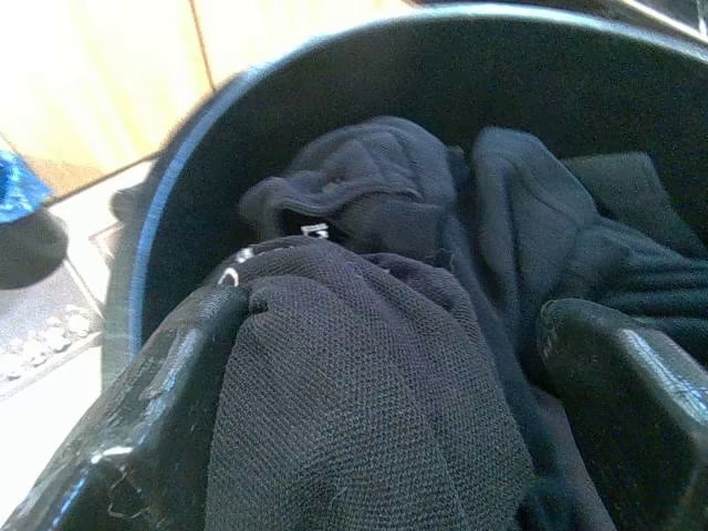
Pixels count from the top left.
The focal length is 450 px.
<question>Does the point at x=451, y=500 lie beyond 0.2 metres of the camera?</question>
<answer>No.</answer>
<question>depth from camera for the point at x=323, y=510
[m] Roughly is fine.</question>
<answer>Roughly 0.07 metres.</answer>
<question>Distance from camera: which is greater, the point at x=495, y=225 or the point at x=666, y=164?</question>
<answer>The point at x=666, y=164.</answer>
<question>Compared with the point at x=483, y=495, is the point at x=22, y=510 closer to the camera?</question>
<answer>Yes.</answer>
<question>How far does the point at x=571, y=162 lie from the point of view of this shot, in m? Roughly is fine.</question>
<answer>Roughly 0.27 metres.</answer>
